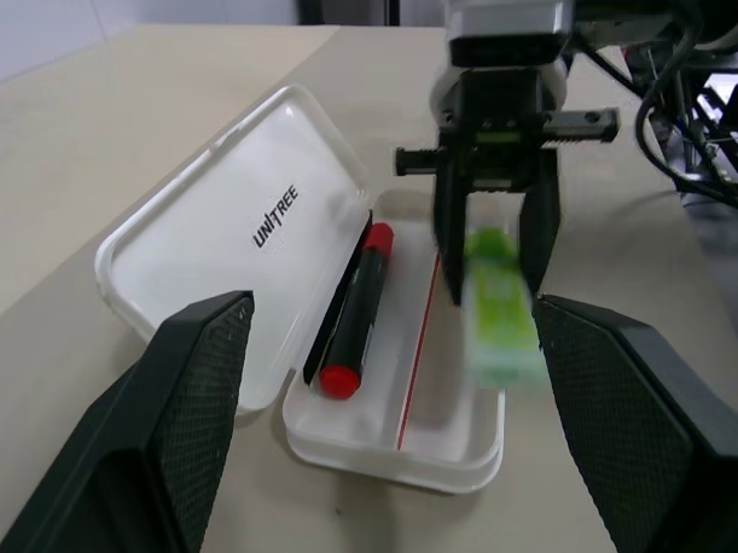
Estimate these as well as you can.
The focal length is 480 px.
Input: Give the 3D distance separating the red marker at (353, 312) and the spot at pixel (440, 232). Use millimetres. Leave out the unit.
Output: 55
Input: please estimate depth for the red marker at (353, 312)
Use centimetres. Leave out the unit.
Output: 22.7
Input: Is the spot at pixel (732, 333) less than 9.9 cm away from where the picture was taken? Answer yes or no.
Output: No
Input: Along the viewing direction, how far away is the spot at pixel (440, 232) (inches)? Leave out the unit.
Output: 8.6
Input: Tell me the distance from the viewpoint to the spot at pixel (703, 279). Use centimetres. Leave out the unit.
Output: 26.1
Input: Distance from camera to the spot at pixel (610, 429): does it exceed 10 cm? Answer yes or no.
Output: No
